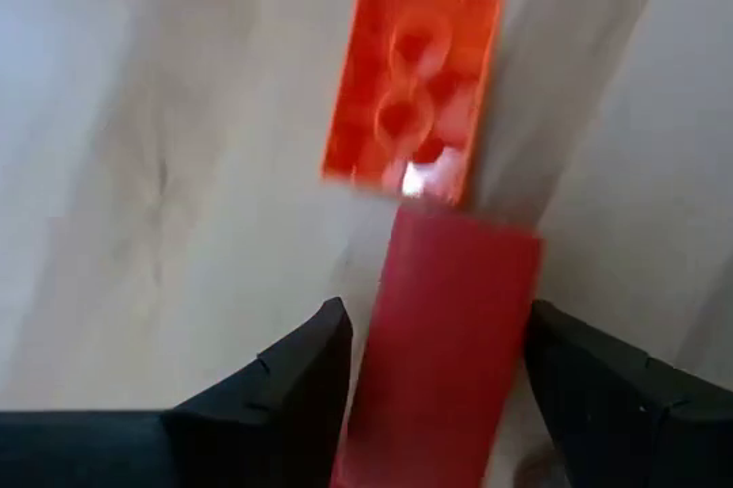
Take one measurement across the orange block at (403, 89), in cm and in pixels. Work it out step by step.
Physical size ≈ 3.2 cm
Endpoints: (342, 78), (482, 104)
Size in the image = √((482 - 342)² + (104 - 78)²) = 142 px
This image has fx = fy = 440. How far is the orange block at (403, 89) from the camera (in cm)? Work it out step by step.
Distance from the camera = focal length × physical size / size in the image = 440 × 3.2 / 142 = 9.9 cm
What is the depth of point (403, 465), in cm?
8.9
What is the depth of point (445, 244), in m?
0.087
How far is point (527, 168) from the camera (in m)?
0.114
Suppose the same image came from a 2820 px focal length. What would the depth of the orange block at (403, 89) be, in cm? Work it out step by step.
Distance from the camera = focal length × physical size / size in the image = 2820 × 3.2 / 142 = 63.5 cm
